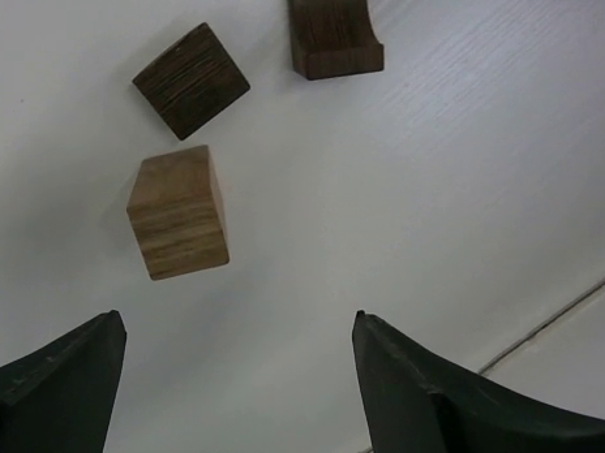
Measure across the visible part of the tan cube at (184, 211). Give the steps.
Actual span: about 3.1 cm
Edge pixels: (131, 224), (220, 203)
Span in the image = sqrt((220 - 131)^2 + (224 - 203)^2) = 91 px
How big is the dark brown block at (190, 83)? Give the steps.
Actual span: about 3.4 cm
Edge pixels: (156, 110), (227, 54)
Span in the image = sqrt((227 - 156)^2 + (110 - 54)^2) = 90 px
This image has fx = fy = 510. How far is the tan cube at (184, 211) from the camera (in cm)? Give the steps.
Distance from the camera = focal length * actual span / span in the image = 510 * 3.1 / 91 = 17.4 cm
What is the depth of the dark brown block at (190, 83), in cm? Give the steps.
Distance from the camera = focal length * actual span / span in the image = 510 * 3.4 / 90 = 19.3 cm
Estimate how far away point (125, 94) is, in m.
0.209
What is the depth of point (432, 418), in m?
0.078
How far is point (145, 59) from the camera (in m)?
0.204
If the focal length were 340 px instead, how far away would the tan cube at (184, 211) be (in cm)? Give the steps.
Distance from the camera = focal length * actual span / span in the image = 340 * 3.1 / 91 = 11.6 cm
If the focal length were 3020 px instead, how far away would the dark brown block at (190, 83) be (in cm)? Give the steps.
Distance from the camera = focal length * actual span / span in the image = 3020 * 3.4 / 90 = 114.1 cm
